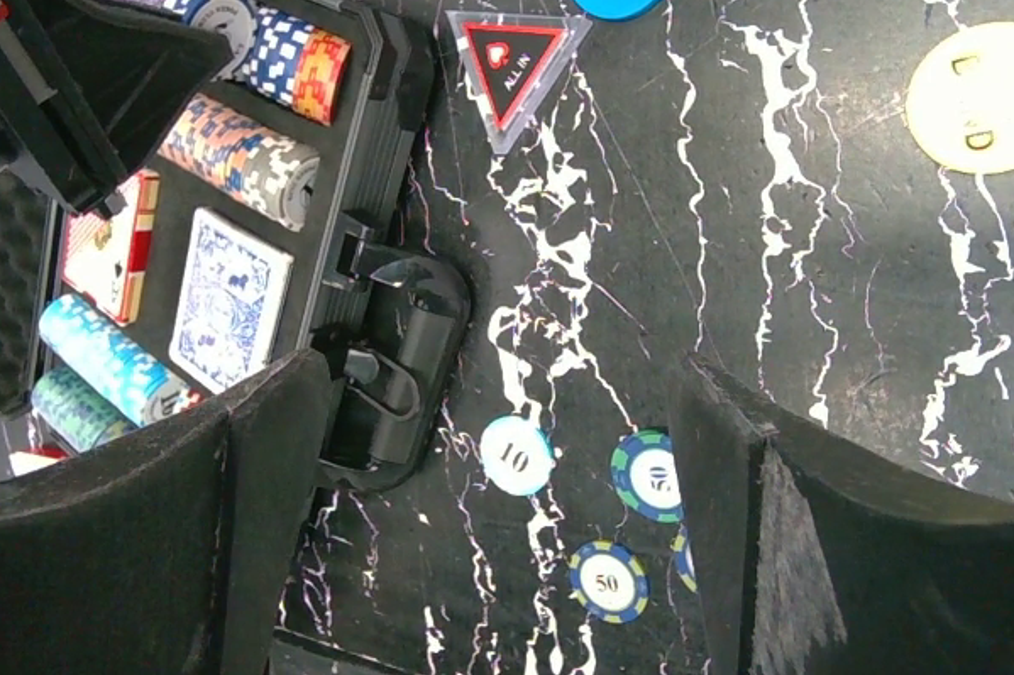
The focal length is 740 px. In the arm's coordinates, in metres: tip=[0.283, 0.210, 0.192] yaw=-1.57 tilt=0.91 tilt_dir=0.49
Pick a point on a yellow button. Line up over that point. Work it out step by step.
Yellow button: pixel (992, 97)
Going straight down, the gripper lands at: (734, 282)
Offset right in the image ≈ 0.088 m
Offset up in the image ≈ 0.067 m
Image right, in the arm's axes = (cos(yaw), sin(yaw)) = (cos(-1.57), sin(-1.57)) = (0.001, -1.000)
Image up, in the arm's axes = (-sin(yaw), cos(yaw)) = (1.000, 0.001)
Move = offset right × image right + offset up × image up = 0.088 × (0.001, -1.000) + 0.067 × (1.000, 0.001) = (0.067, -0.088) m
Goal = tip + move = (0.283, 0.210) + (0.067, -0.088) = (0.350, 0.122) m
Distance to move = √(0.067² + (-0.088)²) = 0.111 m
Lined up already (within 0.02 m)? 0.111 ≥ 0.02, so no
